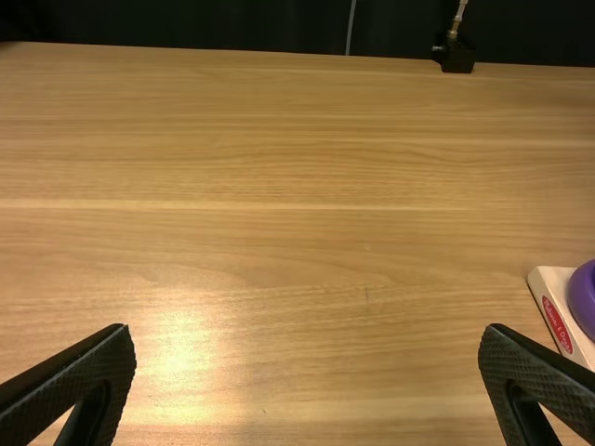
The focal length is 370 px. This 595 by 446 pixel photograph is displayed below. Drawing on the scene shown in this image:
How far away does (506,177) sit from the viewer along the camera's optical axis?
359mm

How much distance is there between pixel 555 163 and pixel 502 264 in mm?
183

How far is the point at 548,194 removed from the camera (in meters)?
0.343

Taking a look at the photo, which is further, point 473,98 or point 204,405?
point 473,98

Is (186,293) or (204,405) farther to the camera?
(186,293)

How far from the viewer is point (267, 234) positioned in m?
0.285

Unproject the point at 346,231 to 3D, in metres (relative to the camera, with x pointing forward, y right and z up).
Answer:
(0.293, 0.036, -0.009)

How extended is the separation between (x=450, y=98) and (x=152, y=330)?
454 millimetres

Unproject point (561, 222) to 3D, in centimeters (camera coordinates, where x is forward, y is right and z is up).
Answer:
(31.6, 22.9, -0.1)

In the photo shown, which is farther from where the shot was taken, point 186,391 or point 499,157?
point 499,157

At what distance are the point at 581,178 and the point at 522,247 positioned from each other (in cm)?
14.5

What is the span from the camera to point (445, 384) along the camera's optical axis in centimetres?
20.9

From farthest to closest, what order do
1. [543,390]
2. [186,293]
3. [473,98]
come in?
[473,98], [186,293], [543,390]

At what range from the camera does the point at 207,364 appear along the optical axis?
209 mm

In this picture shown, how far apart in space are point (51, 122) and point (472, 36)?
0.602m

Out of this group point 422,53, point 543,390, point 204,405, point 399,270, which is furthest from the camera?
point 422,53

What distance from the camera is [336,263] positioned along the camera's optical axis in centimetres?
26.9

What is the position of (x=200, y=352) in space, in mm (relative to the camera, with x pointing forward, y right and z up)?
(214, -59, -78)

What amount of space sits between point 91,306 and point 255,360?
0.112m

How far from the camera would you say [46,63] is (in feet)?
1.601

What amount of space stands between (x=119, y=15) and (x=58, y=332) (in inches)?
20.34

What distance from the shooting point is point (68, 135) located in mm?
369

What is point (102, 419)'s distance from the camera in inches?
2.69
